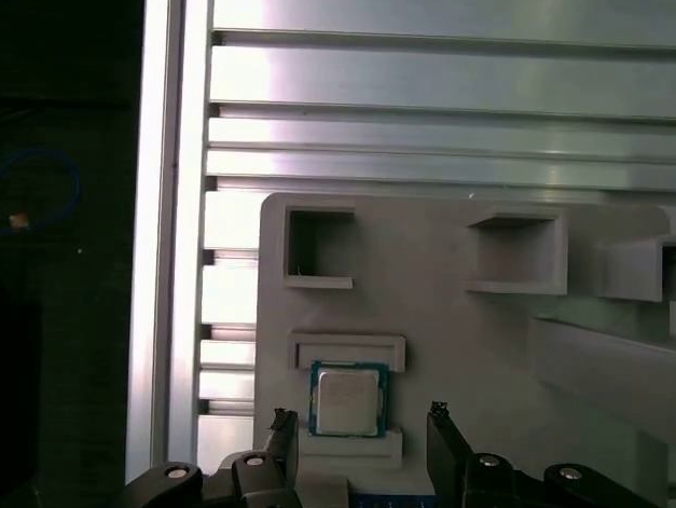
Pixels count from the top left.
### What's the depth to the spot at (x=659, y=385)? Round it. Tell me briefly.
Approximately 13 centimetres.

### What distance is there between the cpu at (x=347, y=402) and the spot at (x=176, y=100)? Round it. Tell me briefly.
roughly 19 centimetres

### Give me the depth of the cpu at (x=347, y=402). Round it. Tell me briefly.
It's 21 centimetres away.

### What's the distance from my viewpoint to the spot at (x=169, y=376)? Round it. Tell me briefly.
The depth is 23 centimetres.

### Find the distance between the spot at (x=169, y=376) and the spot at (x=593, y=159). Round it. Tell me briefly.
It comes to 26 centimetres.

